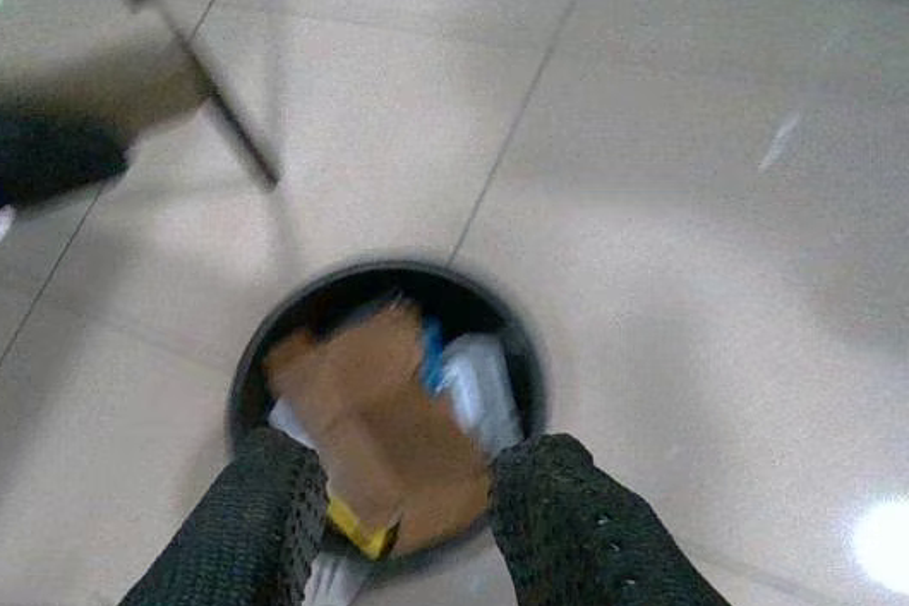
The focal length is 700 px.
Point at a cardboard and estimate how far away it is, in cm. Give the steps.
Location: (400, 460)
Edge pixels: (336, 333), (433, 541)
Span in the image = sqrt((433 - 336)**2 + (541 - 333)**2) = 230 px
Actual span ~ 18.6 cm
Depth = focal length * actual span / span in the image = 700 * 18.6 / 230 = 56.6 cm
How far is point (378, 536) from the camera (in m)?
0.570
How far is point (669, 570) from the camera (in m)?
0.065
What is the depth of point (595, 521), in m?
0.072
